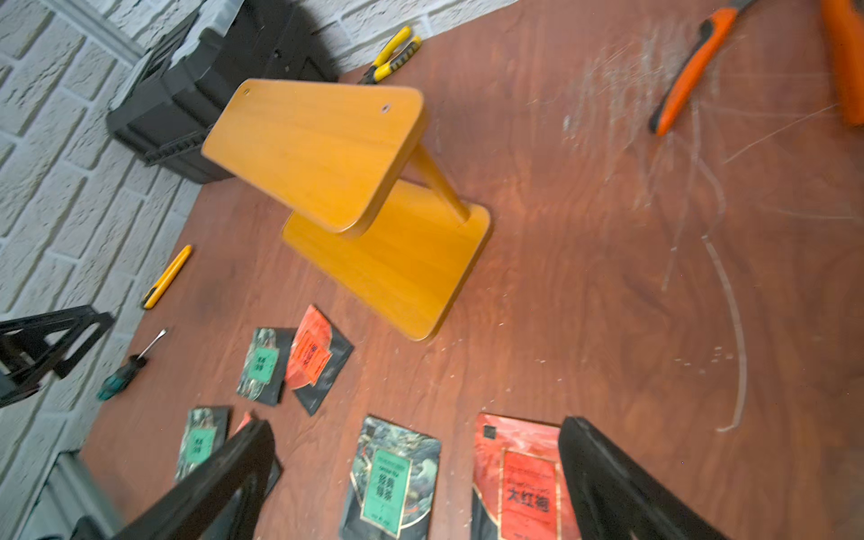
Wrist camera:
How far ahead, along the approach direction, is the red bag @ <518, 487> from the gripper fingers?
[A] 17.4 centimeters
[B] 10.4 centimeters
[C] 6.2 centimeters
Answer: [C]
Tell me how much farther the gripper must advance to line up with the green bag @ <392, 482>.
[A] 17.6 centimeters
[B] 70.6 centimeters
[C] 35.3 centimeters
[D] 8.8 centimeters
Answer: [D]
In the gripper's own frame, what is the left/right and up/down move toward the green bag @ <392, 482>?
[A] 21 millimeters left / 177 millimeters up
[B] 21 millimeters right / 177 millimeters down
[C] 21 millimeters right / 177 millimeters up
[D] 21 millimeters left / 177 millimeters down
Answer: [D]
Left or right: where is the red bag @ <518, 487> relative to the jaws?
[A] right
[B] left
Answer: [A]
